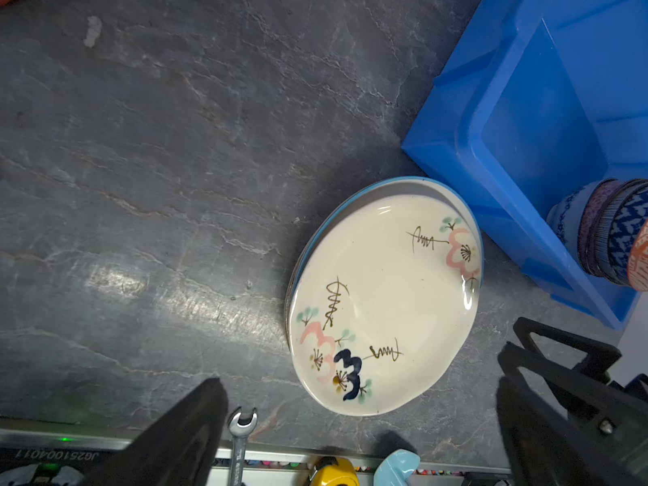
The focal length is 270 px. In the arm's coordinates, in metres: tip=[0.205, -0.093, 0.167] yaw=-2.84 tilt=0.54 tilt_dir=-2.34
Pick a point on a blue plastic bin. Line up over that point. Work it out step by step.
Blue plastic bin: pixel (559, 103)
Where the gripper would land: (265, 265)
Error right in the picture ≈ 0.369 m
Error up in the picture ≈ 0.153 m
Picture right, in the arm's axes = (cos(yaw), sin(yaw)) = (cos(-2.84), sin(-2.84)) = (-0.955, -0.297)
Picture up, in the arm's axes = (-sin(yaw), cos(yaw)) = (0.297, -0.955)
Move = error right × picture right + error up × picture up = 0.369 × (-0.955, -0.297) + 0.153 × (0.297, -0.955) = (-0.307, -0.256) m
Goal = tip + move = (0.205, -0.093) + (-0.307, -0.256) = (-0.102, -0.349) m
Length of the move = √((-0.307)² + (-0.256)²) = 0.400 m
Lined up before moving (within 0.02 m)? 0.400 ≥ 0.02, so no
